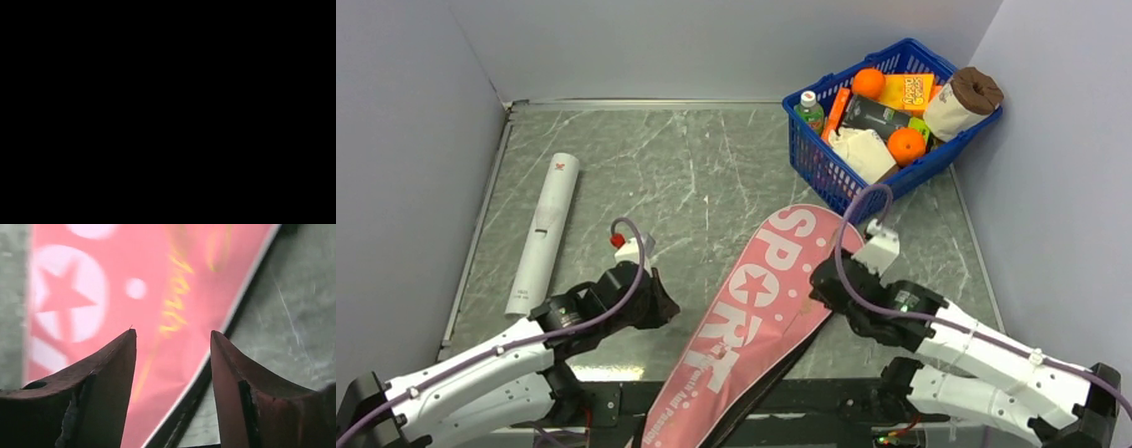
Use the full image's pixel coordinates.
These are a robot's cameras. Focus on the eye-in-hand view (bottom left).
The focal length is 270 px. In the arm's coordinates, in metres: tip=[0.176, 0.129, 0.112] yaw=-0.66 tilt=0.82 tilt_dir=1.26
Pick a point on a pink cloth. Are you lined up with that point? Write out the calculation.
Pink cloth: at (163, 264)
Spot straight below the gripper: (205, 317)
Error right in the picture ~ -0.036 m
Error up in the picture ~ 0.042 m
Picture right, in the arm's axes = (cos(yaw), sin(yaw)) = (cos(-0.66), sin(-0.66)) = (0.790, -0.613)
Picture up, in the arm's axes = (-sin(yaw), cos(yaw)) = (0.613, 0.790)
Move = error right * picture right + error up * picture up = -0.036 * (0.790, -0.613) + 0.042 * (0.613, 0.790) = (-0.003, 0.055) m
Target = tip + move = (0.176, 0.129) + (-0.003, 0.055) = (0.173, 0.184) m
Length of the move = sqrt((-0.003)**2 + 0.055**2) = 0.055 m
Lined up (within 0.02 m)? 0.055 >= 0.02, so no
